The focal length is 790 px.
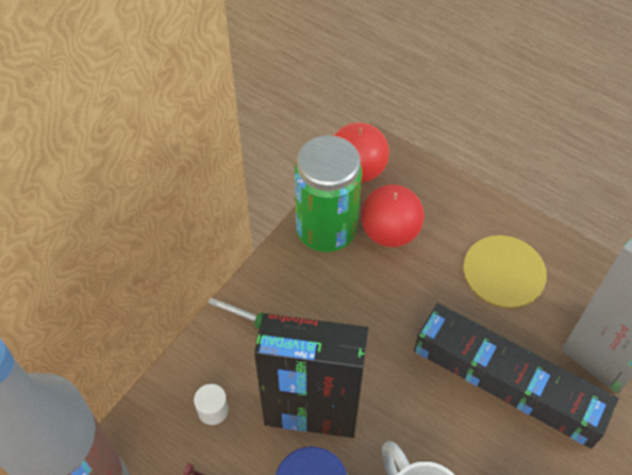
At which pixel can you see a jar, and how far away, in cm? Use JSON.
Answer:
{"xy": [327, 193], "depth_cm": 81.7}

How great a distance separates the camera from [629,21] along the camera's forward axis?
2.29m

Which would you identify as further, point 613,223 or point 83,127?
point 613,223

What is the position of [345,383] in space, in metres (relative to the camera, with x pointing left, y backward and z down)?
(-0.025, -0.683, 0.126)

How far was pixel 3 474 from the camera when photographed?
1.20 meters

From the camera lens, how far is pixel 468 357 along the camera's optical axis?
0.80 m

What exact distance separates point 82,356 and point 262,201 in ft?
2.58

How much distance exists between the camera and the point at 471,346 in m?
0.80

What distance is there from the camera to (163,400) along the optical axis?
0.82m

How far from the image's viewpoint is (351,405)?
72.1 centimetres

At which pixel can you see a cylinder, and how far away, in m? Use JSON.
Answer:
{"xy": [211, 404], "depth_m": 0.782}

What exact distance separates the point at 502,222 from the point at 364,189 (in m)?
0.17

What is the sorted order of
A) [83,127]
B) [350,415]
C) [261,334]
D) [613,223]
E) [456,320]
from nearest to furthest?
[261,334], [350,415], [456,320], [83,127], [613,223]

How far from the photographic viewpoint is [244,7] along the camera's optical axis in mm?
2307

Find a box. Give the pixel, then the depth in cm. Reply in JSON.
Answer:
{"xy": [516, 376], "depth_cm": 78.6}

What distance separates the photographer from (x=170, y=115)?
108.5 centimetres

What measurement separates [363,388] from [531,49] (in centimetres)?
165.9

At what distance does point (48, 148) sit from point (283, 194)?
1051 millimetres

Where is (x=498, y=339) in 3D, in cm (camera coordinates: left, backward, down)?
(-18.7, -80.9, 10.4)
